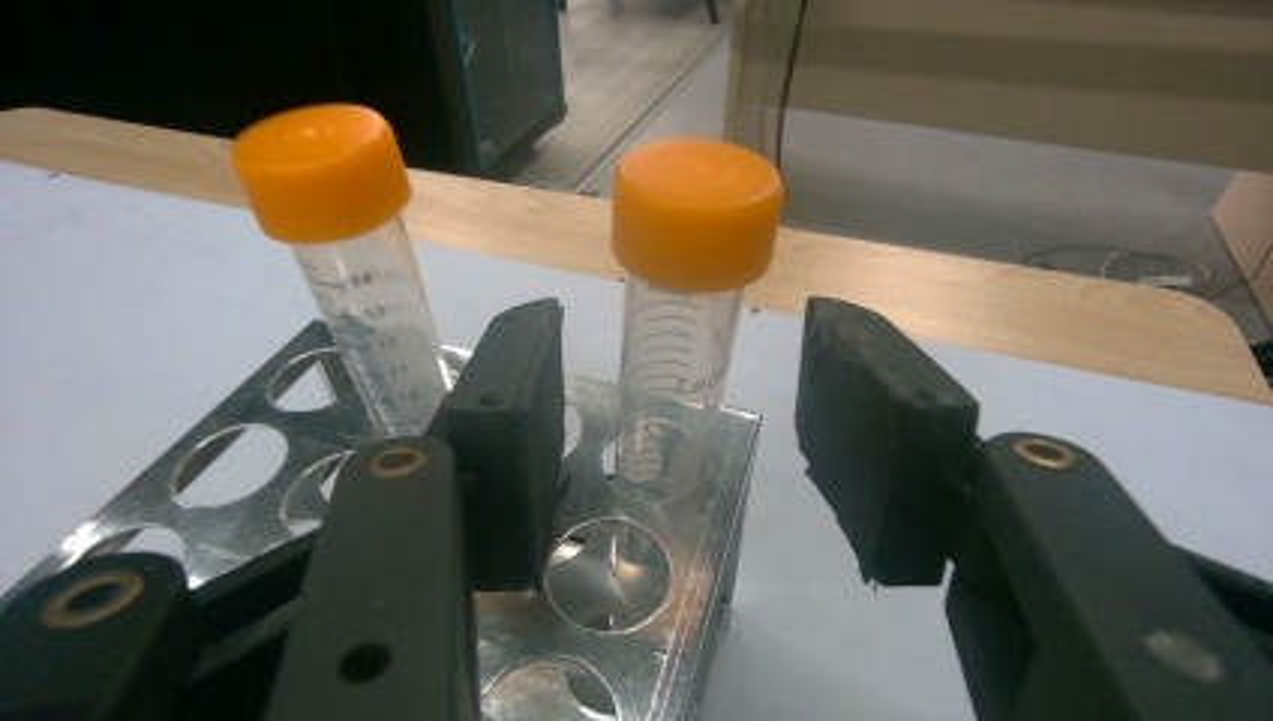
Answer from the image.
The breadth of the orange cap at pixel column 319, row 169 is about 2.0 cm.
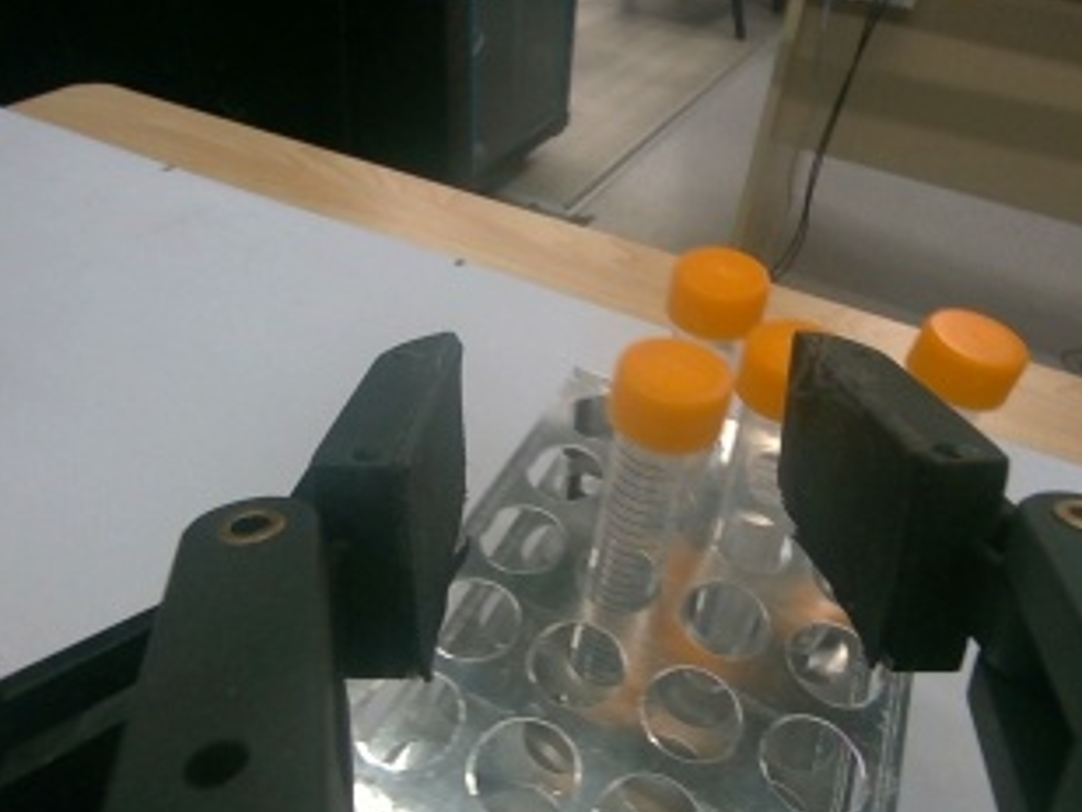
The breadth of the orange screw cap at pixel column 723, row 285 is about 2.0 cm.
